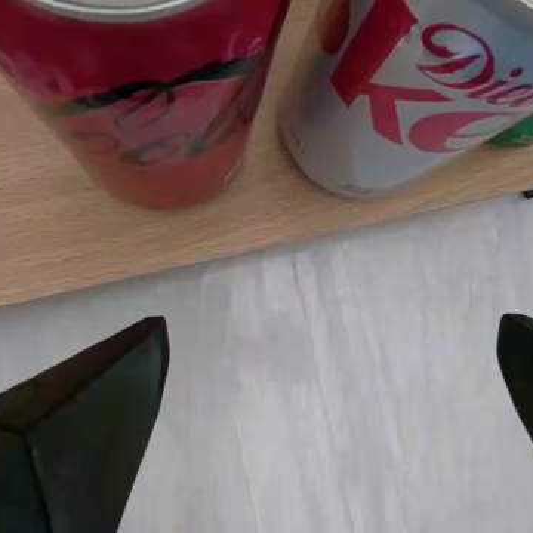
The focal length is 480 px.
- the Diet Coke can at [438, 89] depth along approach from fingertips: 1.7 cm.
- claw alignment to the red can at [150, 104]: 3.7 cm left, 5.3 cm up.
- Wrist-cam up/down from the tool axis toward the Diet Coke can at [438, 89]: Up.
